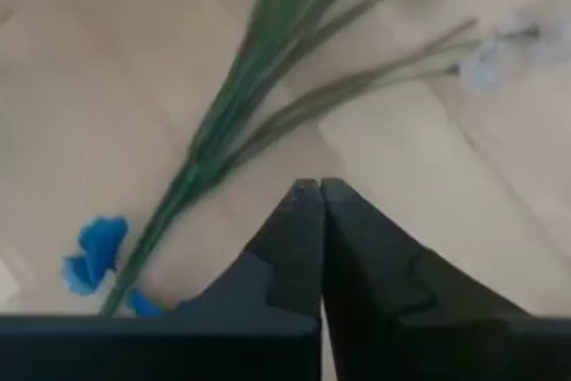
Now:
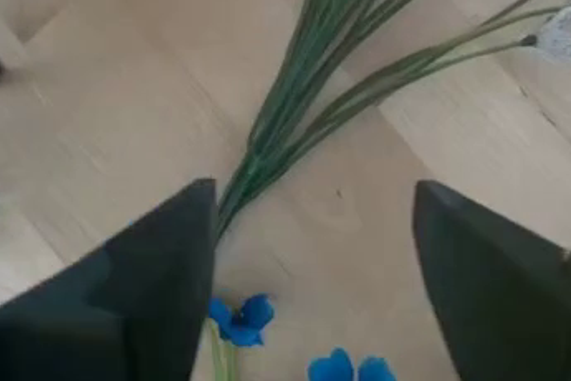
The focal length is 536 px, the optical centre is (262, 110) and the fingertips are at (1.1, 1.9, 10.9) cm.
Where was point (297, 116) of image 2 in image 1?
[237, 127]
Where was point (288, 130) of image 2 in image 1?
[229, 140]
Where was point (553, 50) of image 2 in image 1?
[474, 79]
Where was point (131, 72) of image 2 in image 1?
[82, 76]
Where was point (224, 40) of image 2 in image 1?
[172, 52]
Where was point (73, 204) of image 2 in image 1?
[20, 204]
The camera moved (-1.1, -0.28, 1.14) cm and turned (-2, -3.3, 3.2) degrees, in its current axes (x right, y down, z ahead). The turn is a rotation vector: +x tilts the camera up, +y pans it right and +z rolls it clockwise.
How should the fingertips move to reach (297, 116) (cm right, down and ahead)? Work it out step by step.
Same point in image 1: (237, 127)
Lens distortion: small
Without the rotation = (237, 127) rotated by (2, 3.3, -3.2) degrees = (268, 109)
Shift in x = 268 - 297 = -29 px
Pixels from centre = 268 - 262 = 6 px
Depth = (focal length * move right - pixels from centre * move ahead) / shift = (536 * (-1.1) - 6 * 1.14) / (-29) = (-589.6 - 6.84) / (-29) = -596.44 / (-29) = 20.6 cm
Right of the camera = (x - centre x) * depth / focal length = (297 - 262) * 20.6 / 536 = 1.3 cm
Down from the camera = (y - centre y) * depth / focal length = (116 - 110) * 20.6 / 536 = 0.2 cm
From the fingertips = (right, down, depth) - fingertips = (1.3, 0.2, 20.6) - (1.1, 1.9, 10.9) = (0.2, -1.7, 9.7) cm
Between the fingers? no
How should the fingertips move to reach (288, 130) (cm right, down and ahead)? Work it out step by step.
Same point in image 1: (229, 140)
Lens distortion: small
Without the rotation = (229, 140) rotated by (2, 3.3, -3.2) degrees = (261, 122)
Shift in x = 261 - 288 = -27 px
Pixels from centre = 261 - 262 = -1 px
Depth = (focal length * move right - pixels from centre * move ahead) / shift = (536 * (-1.1) - (-1) * 1.14) / (-27) = (-589.6 - (-1.14)) / (-27) = -588.46 / (-27) = 21.8 cm
Right of the camera = (x - centre x) * depth / focal length = (288 - 262) * 21.8 / 536 = 1.1 cm
Down from the camera = (y - centre y) * depth / focal length = (130 - 110) * 21.8 / 536 = 0.8 cm
From the fingertips = (right, down, depth) - fingertips = (1.1, 0.8, 21.8) - (1.1, 1.9, 10.9) = (0.0, -1.1, 10.9) cm
Between the fingers? no
